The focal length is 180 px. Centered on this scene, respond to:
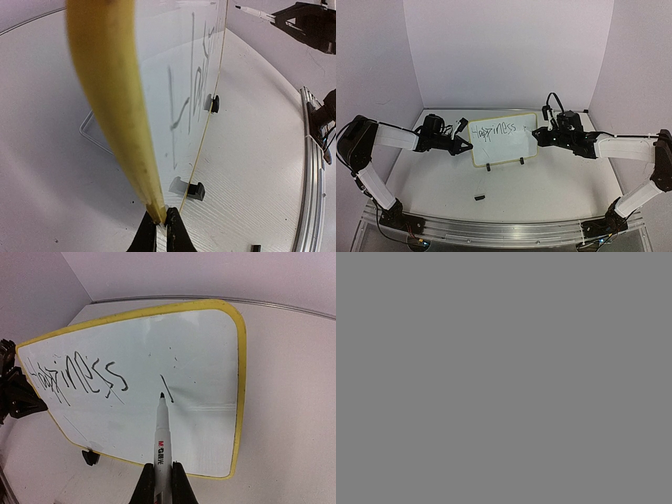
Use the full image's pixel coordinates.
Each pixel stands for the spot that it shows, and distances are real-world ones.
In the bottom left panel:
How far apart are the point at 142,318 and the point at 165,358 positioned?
0.108 ft

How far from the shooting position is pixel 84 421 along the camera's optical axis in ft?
0.769

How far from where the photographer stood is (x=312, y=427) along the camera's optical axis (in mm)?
209

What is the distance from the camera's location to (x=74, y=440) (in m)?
0.295

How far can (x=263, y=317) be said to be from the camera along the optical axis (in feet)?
1.180

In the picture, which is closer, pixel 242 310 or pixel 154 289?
pixel 242 310

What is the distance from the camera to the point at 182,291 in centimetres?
52.5

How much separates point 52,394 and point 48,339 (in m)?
0.096

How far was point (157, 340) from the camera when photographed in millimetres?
127

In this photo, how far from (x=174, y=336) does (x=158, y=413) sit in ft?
0.176

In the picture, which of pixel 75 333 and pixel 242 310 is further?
pixel 242 310

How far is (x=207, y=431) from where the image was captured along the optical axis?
0.531ft

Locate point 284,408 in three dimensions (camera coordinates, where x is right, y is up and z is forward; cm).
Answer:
(19.3, -4.7, 24.4)

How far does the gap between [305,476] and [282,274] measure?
432mm

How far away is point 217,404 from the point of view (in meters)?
0.141

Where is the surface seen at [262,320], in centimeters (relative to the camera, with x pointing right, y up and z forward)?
(22.5, 13.4, 35.6)

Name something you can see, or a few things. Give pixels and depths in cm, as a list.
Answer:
- marker (162, 433): 10.8 cm

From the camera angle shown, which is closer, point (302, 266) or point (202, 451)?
point (202, 451)
